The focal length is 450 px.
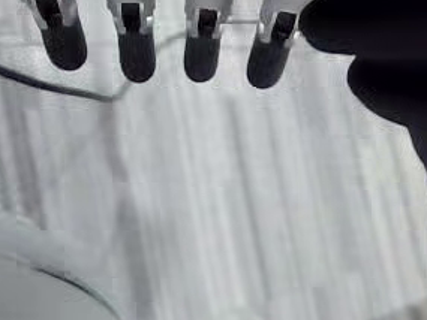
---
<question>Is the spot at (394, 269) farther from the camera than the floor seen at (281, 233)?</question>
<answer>Yes</answer>
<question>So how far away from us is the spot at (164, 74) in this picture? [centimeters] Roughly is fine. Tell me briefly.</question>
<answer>Somewhere near 75 cm.</answer>
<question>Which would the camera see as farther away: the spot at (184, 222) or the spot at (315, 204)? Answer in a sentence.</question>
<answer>My answer is the spot at (315, 204).</answer>
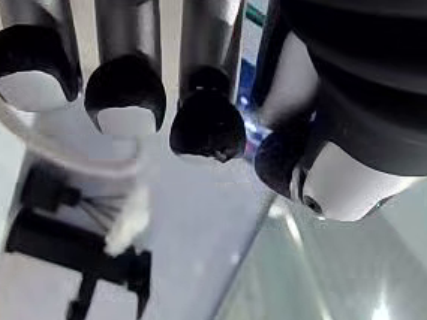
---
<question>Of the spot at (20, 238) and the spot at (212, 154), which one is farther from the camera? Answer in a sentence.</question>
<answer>The spot at (20, 238) sits farther back.</answer>
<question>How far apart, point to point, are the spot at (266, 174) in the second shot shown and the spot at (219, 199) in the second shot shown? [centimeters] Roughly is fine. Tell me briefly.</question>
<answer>About 46 cm.</answer>
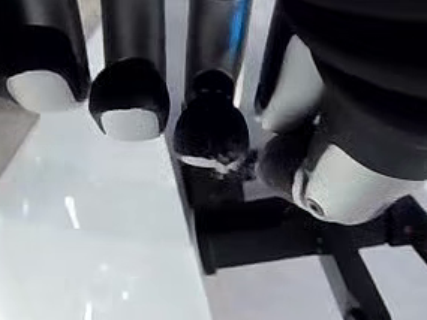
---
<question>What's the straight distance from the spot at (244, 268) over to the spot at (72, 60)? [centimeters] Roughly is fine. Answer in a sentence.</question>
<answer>I get 37 cm.</answer>
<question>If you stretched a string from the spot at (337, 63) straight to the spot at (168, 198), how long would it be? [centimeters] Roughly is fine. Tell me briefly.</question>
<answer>20 cm or so.</answer>
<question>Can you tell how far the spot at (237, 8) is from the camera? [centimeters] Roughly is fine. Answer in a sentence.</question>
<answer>Its depth is about 11 cm.</answer>
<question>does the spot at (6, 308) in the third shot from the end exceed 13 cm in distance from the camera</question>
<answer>Yes</answer>
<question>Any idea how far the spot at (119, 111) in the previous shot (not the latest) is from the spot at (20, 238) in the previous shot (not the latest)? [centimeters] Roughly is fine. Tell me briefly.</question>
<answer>roughly 43 cm</answer>
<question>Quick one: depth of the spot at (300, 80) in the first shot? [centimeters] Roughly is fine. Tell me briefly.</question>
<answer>Somewhere near 90 cm.</answer>
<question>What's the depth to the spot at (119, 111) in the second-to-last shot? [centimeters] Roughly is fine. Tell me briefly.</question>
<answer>Somewhere near 11 cm.</answer>
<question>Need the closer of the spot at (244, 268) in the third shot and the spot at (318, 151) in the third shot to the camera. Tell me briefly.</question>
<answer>The spot at (318, 151) in the third shot, it seems.</answer>
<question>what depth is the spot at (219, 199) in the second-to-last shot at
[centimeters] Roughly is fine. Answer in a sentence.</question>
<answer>The camera is 58 cm from the spot at (219, 199) in the second-to-last shot.</answer>
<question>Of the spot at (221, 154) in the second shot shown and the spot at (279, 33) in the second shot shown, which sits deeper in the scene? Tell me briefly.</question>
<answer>The spot at (221, 154) in the second shot shown.</answer>
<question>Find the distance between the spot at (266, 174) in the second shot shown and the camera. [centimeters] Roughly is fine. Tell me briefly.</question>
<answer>Looks like 12 cm.</answer>
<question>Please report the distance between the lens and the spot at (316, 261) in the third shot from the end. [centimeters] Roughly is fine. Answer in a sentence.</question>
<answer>The depth is 87 cm.</answer>
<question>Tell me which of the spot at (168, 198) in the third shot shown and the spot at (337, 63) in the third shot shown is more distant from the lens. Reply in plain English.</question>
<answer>The spot at (168, 198) in the third shot shown, I'd say.</answer>
